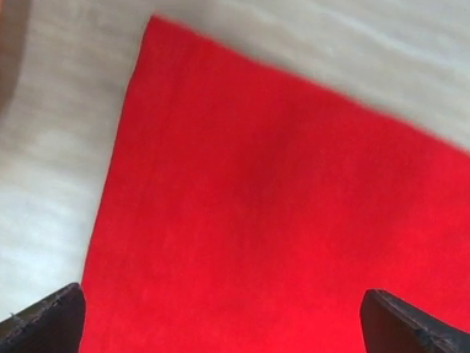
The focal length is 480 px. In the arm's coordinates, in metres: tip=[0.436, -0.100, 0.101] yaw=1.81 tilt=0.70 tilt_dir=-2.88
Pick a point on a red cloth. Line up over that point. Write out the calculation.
Red cloth: pixel (265, 201)
Where the gripper would land: (230, 248)
Offset right in the picture ≈ 0.016 m
Offset up in the picture ≈ 0.023 m
Picture right, in the arm's axes = (cos(yaw), sin(yaw)) = (cos(1.81), sin(1.81)) = (-0.237, 0.972)
Picture up, in the arm's axes = (-sin(yaw), cos(yaw)) = (-0.972, -0.237)
Move = offset right × picture right + offset up × picture up = 0.016 × (-0.237, 0.972) + 0.023 × (-0.972, -0.237) = (-0.026, 0.010) m
Target = tip + move = (0.436, -0.100) + (-0.026, 0.010) = (0.410, -0.090) m
Length of the move = √((-0.026)² + 0.010²) = 0.028 m
Already lined up (within 0.02 m)? 0.028 ≥ 0.02, so no
